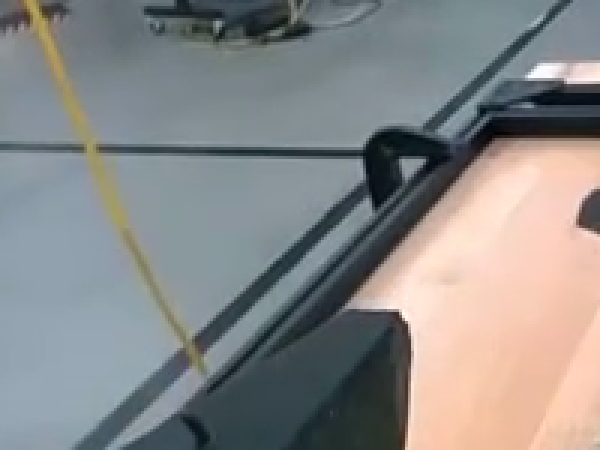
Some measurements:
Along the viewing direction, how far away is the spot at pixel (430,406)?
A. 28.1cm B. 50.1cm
B. 50.1cm

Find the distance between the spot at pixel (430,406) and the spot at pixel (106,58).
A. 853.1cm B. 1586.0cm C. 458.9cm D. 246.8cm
C. 458.9cm

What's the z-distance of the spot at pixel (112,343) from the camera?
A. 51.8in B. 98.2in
B. 98.2in

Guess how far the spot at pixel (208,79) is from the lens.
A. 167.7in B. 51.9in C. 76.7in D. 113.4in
A. 167.7in

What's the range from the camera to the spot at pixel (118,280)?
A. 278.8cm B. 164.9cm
A. 278.8cm

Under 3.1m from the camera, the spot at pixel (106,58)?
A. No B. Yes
A. No

